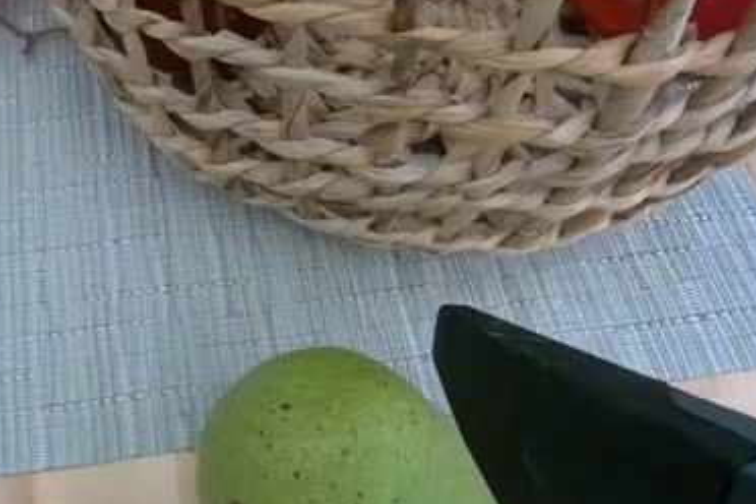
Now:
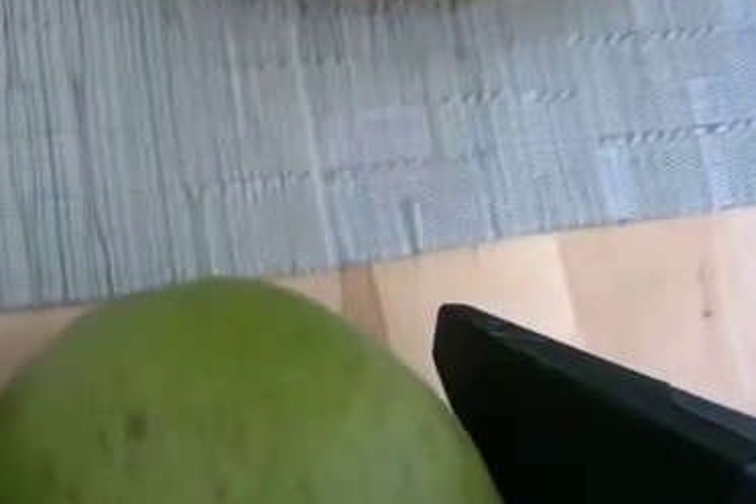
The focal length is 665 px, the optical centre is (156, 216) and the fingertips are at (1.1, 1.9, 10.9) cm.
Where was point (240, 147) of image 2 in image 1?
[367, 343]
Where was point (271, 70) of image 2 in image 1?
[381, 295]
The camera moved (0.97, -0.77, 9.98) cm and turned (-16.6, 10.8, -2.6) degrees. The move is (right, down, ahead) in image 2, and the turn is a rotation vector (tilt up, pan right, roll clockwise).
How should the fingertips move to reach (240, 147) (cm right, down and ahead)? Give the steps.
Match in image 1: (367, 343)
Lens distortion: small
With the camera's turn undone = (367, 343) rotated by (16.6, -10.8, 2.6) degrees = (231, 153)
Disparity in x = 231 - 240 = -9 px, too small to triangulate
Depth ≈ 13.3 cm
Right of the camera = (x - centre x) * depth / focal length = (240 - 156) * 13.3 / 665 = 1.7 cm
Down from the camera = (y - centre y) * depth / focal length = (147 - 216) * 13.3 / 665 = -1.4 cm
Offset = (right, down, depth) - fingertips = (1.7, -1.4, 13.3) - (1.1, 1.9, 10.9) = (0.6, -3.3, 2.4) cm
Between the fingers? no
